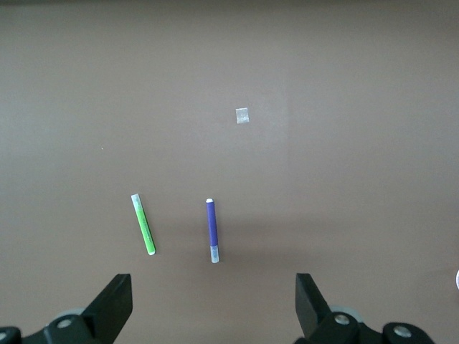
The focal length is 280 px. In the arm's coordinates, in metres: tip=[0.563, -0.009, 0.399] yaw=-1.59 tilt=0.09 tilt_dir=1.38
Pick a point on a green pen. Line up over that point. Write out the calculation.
Green pen: at (143, 225)
Spot straight below the gripper: (243, 191)
Error right in the image ≈ -0.208 m
Error up in the image ≈ -0.068 m
Image right, in the arm's axes = (cos(yaw), sin(yaw)) = (cos(-1.59), sin(-1.59)) = (-0.019, -1.000)
Image up, in the arm's axes = (-sin(yaw), cos(yaw)) = (1.000, -0.019)
Move = error right × image right + error up × image up = -0.208 × (-0.019, -1.000) + (-0.068) × (1.000, -0.019) = (-0.064, 0.209) m
Goal = tip + move = (0.563, -0.009) + (-0.064, 0.209) = (0.499, 0.200) m
Length of the move = √((-0.064)² + 0.209²) = 0.219 m
Lined up to begin with (within 0.02 m)? 0.219 ≥ 0.02, so no
